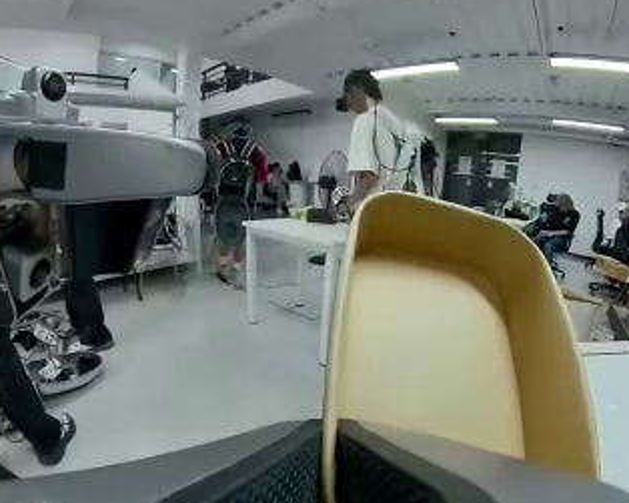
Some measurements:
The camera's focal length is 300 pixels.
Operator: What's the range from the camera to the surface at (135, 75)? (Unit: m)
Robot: 6.817 meters
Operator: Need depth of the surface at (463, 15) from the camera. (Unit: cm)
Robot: 248.0 centimeters
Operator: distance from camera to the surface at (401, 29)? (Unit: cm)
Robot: 302.4 centimeters
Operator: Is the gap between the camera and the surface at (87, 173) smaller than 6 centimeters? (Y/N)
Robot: N
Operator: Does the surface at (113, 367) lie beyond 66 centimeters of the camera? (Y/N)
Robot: Y
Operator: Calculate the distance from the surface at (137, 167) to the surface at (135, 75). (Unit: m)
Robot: 9.370 meters
